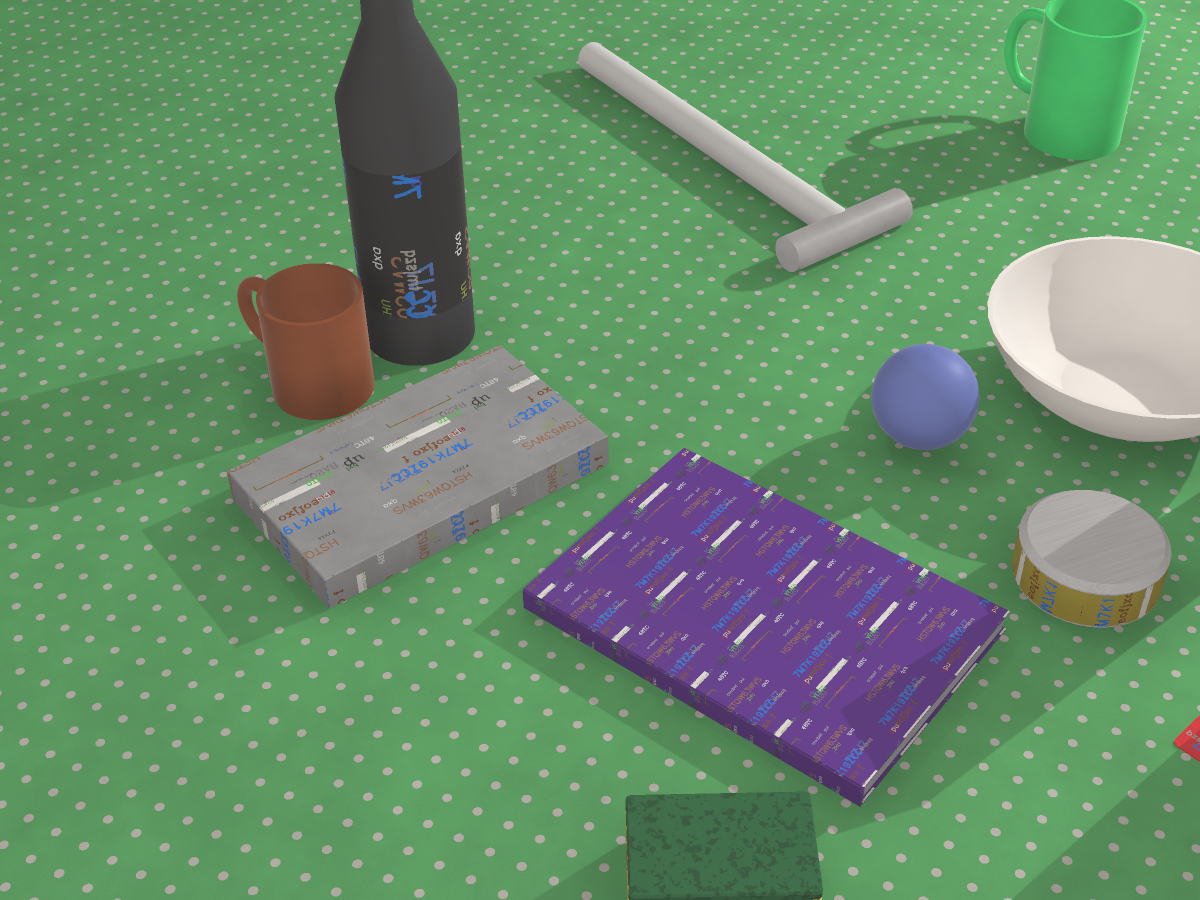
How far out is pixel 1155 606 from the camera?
95.9 cm

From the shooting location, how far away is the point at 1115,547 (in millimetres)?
946

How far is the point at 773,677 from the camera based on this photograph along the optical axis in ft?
2.960

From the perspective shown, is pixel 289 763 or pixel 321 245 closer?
pixel 289 763

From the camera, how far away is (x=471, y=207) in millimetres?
1279

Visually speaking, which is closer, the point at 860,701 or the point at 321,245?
the point at 860,701

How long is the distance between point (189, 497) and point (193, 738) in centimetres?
19.3

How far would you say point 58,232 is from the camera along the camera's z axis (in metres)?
1.259

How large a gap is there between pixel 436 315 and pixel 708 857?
455 mm

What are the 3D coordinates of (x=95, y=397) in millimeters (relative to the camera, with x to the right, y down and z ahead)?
(-336, -35, 1112)

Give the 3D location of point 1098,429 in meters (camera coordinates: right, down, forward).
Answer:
(0.308, -0.013, 1.031)

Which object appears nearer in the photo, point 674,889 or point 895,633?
point 674,889

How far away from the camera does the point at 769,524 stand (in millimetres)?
991

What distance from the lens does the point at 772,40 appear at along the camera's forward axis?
58.04 inches

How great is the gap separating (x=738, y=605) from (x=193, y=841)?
320 mm

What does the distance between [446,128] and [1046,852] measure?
0.548m

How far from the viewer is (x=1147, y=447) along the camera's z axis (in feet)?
3.486
